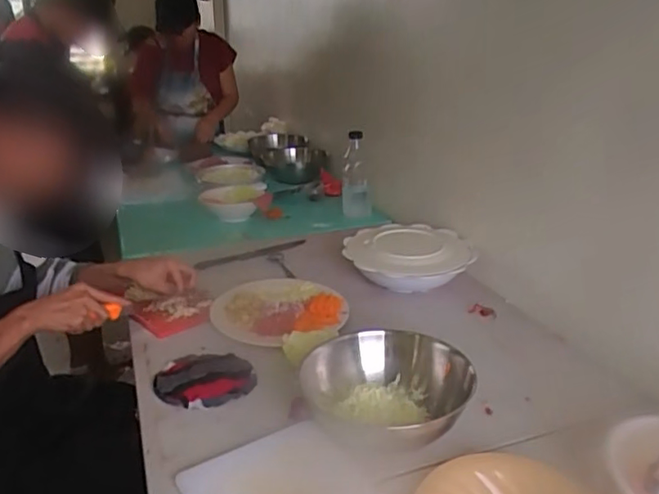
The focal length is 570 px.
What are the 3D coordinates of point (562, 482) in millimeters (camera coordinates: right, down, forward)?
(274, 278, 674)

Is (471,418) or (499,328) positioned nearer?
(471,418)

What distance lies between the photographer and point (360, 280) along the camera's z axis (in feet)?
4.119

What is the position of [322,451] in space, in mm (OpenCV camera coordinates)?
(-9, 263, 735)

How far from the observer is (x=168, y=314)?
1.077m

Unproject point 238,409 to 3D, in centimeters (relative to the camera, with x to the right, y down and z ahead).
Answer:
(-13.5, 24.0, 84.8)

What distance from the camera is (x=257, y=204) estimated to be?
158.5 centimetres

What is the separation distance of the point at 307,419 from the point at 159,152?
1.636 meters

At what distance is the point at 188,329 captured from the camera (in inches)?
41.27

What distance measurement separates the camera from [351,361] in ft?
2.879

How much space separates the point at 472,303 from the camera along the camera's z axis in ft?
3.872

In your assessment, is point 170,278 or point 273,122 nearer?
point 170,278

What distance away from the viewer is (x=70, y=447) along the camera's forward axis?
1025mm

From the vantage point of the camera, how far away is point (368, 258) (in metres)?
1.195

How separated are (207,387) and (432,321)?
1.539 feet

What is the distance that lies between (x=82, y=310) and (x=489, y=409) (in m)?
0.656

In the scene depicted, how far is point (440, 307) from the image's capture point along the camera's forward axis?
1.143 meters

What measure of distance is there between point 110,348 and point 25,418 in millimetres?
1104

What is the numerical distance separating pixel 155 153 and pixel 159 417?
1.553 m

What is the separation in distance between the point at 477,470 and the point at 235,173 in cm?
135.9

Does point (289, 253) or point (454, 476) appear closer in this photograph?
point (454, 476)

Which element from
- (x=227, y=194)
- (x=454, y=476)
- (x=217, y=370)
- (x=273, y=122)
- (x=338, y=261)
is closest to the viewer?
(x=454, y=476)

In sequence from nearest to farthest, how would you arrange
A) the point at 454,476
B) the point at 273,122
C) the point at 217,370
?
the point at 454,476
the point at 217,370
the point at 273,122
